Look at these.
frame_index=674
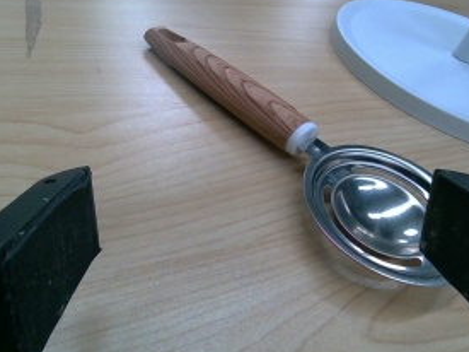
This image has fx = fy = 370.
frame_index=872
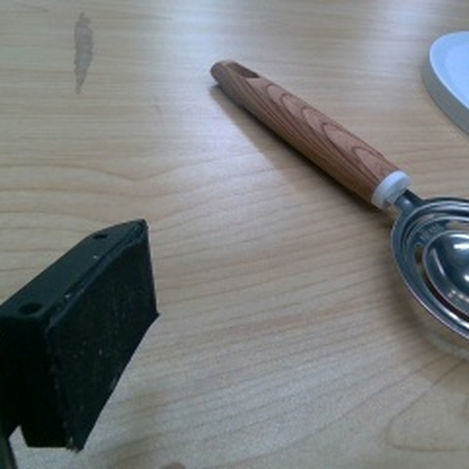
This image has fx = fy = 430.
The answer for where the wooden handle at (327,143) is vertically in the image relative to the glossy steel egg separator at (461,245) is up.
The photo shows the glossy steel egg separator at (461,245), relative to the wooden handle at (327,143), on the right.
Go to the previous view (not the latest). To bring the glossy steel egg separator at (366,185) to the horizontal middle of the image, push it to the left.
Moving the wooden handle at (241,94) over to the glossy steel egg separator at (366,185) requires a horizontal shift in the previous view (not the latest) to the right.
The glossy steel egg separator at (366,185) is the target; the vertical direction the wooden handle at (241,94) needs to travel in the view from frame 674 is down.
